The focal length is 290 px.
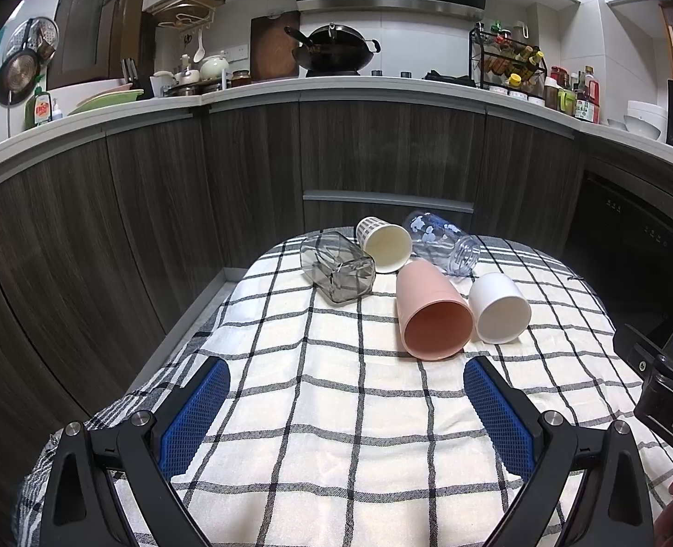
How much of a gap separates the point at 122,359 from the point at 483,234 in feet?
3.98

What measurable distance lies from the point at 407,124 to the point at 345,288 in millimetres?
664

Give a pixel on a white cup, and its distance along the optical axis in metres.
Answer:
(500,309), 0.259 metres

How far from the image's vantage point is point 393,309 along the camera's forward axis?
1.109 feet

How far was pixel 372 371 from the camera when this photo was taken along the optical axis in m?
0.26

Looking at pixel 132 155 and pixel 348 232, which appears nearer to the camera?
pixel 348 232

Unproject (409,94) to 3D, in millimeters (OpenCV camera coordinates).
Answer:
(211, -536, 705)

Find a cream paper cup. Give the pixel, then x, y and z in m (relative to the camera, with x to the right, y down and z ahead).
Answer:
(385, 244), at (0.068, -0.041, 0.391)

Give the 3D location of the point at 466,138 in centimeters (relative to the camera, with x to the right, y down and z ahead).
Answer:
(39.7, -42.1, 74.2)

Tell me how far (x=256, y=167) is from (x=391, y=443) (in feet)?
3.07

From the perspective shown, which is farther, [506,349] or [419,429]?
[506,349]

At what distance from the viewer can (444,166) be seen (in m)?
0.81

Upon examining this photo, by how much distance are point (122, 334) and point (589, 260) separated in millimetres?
1431

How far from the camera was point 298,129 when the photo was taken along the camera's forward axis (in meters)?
0.82

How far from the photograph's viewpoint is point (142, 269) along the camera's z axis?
2.245 feet

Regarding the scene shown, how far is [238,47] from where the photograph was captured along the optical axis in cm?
108.4

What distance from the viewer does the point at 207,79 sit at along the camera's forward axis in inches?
42.15

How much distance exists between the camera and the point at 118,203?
1.843ft

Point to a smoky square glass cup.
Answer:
(339, 267)

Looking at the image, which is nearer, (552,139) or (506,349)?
(506,349)

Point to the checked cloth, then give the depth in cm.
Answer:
(350, 403), 22.9 cm

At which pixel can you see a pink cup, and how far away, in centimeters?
[431,318], 28.2 centimeters
